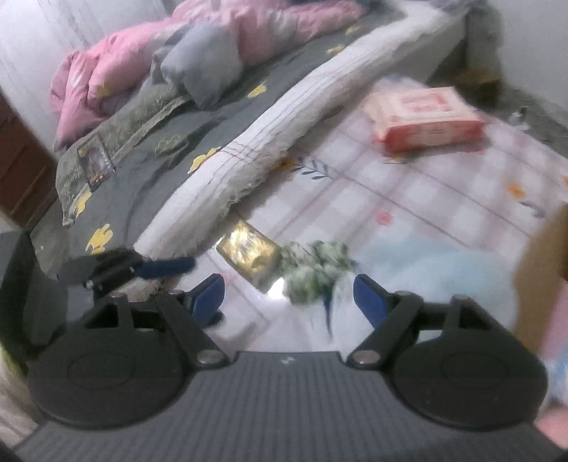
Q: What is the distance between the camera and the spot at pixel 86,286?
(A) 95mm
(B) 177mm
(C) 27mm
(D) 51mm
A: B
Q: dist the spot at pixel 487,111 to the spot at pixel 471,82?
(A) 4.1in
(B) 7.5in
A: B
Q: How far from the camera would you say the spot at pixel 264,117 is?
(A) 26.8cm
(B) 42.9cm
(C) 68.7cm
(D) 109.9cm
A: B
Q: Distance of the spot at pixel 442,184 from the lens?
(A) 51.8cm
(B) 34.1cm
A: B
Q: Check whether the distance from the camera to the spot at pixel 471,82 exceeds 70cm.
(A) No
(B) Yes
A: B
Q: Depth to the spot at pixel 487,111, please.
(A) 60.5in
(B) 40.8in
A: B
